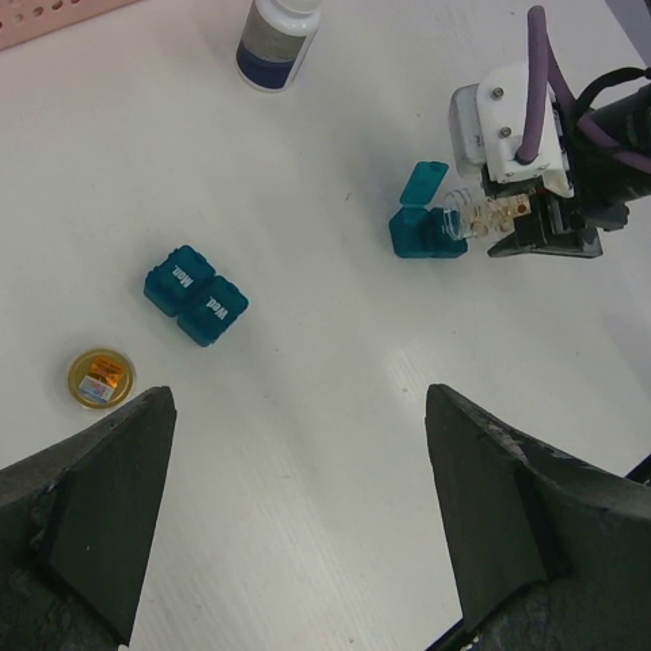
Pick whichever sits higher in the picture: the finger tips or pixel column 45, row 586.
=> The finger tips
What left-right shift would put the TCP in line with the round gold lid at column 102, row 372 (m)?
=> 0.113 m left
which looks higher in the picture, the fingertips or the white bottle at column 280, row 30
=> The white bottle at column 280, row 30
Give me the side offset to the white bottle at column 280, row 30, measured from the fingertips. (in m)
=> 0.013 m left
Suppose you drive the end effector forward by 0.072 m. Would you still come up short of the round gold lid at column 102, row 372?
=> Yes
